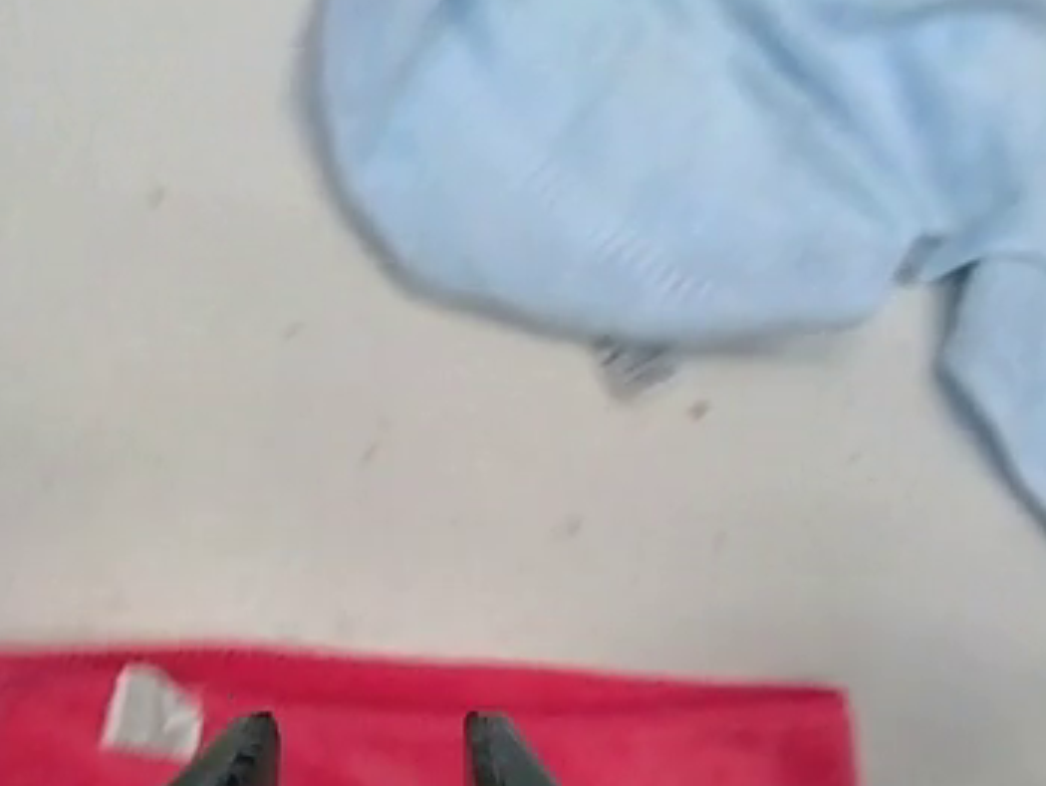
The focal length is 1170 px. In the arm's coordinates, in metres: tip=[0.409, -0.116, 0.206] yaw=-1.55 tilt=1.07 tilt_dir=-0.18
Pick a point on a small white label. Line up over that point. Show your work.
Small white label: pixel (156, 718)
Where the gripper would land: (150, 747)
Gap right in the image: about -0.002 m
Gap up in the image: about 0.008 m
Image right, in the arm's axes = (cos(yaw), sin(yaw)) = (cos(-1.55), sin(-1.55)) = (0.021, -1.000)
Image up, in the arm's axes = (-sin(yaw), cos(yaw)) = (1.000, 0.021)
Move = gap right * image right + gap up * image up = -0.002 * (0.021, -1.000) + 0.008 * (1.000, 0.021) = (0.008, 0.002) m
Goal = tip + move = (0.409, -0.116) + (0.008, 0.002) = (0.417, -0.114) m
Distance to move = sqrt(0.008^2 + 0.002^2) = 0.008 m
Lined up to begin with (within 0.02 m)? 0.008 < 0.02, so yes
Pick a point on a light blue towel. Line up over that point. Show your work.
Light blue towel: pixel (653, 91)
Where the gripper would land: (150, 747)
Gap right in the image: about 0.168 m
Gap up in the image: about 0.241 m
Image right, in the arm's axes = (cos(yaw), sin(yaw)) = (cos(-1.55), sin(-1.55)) = (0.021, -1.000)
Image up, in the arm's axes = (-sin(yaw), cos(yaw)) = (1.000, 0.021)
Move = gap right * image right + gap up * image up = 0.168 * (0.021, -1.000) + 0.241 * (1.000, 0.021) = (0.245, -0.163) m
Goal = tip + move = (0.409, -0.116) + (0.245, -0.163) = (0.654, -0.279) m
Distance to move = sqrt(0.245^2 + (-0.163)^2) = 0.294 m
Lined up to begin with (within 0.02 m)? 0.294 >= 0.02, so no
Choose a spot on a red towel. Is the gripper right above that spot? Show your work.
Red towel: pixel (727, 781)
Where the gripper would land: (150, 747)
Gap right in the image: about 0.189 m
Gap up in the image: about -0.009 m
Image right, in the arm's axes = (cos(yaw), sin(yaw)) = (cos(-1.55), sin(-1.55)) = (0.021, -1.000)
Image up, in the arm's axes = (-sin(yaw), cos(yaw)) = (1.000, 0.021)
Move = gap right * image right + gap up * image up = 0.189 * (0.021, -1.000) + (-0.009) * (1.000, 0.021) = (-0.005, -0.189) m
Goal = tip + move = (0.409, -0.116) + (-0.005, -0.189) = (0.404, -0.305) m
Distance to move = sqrt((-0.005)^2 + (-0.189)^2) = 0.189 m
Lined up (within 0.02 m)? 0.189 >= 0.02, so no
